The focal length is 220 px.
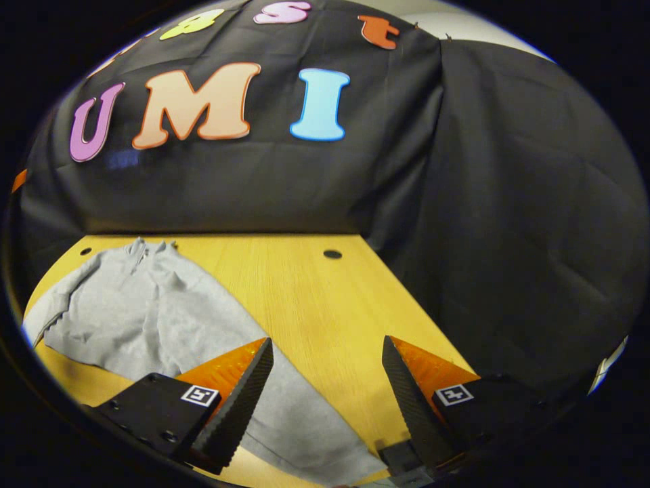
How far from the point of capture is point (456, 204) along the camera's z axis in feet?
2.076

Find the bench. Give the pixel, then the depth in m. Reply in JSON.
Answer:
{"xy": [302, 291], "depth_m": 0.453}

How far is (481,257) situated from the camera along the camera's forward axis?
55.4 cm

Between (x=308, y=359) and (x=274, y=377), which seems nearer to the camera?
(x=274, y=377)

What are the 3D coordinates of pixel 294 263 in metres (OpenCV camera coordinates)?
(-0.080, 0.056, 0.555)

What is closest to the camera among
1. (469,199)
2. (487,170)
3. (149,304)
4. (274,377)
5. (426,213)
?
(274,377)

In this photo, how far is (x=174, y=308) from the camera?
11.49 inches

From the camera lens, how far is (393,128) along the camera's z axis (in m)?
0.623

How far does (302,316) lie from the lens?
38.5cm

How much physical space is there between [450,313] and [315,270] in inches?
20.82

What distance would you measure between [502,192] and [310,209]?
2.019ft

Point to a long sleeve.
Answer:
(296, 420)

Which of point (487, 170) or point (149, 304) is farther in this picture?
point (487, 170)

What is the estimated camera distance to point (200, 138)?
1.593ft

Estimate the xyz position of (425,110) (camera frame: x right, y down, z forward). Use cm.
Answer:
(37.9, -58.7, 61.7)

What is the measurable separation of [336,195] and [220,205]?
368 millimetres

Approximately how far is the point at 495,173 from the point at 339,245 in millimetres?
576

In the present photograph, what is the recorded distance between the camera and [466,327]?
576 mm

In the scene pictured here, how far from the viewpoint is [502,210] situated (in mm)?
478
